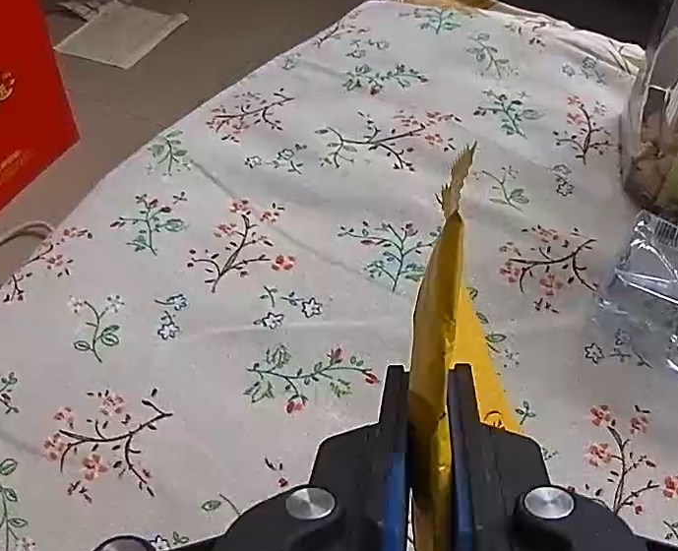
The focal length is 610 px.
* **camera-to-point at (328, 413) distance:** 23.7 centimeters
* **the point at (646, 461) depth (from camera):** 21.7 centimeters
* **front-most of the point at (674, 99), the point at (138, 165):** the point at (674, 99)
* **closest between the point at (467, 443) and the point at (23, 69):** the point at (467, 443)
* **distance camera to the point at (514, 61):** 37.3 centimeters
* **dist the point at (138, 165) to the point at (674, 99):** 28.9 centimeters
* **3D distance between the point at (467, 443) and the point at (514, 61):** 34.2 centimeters
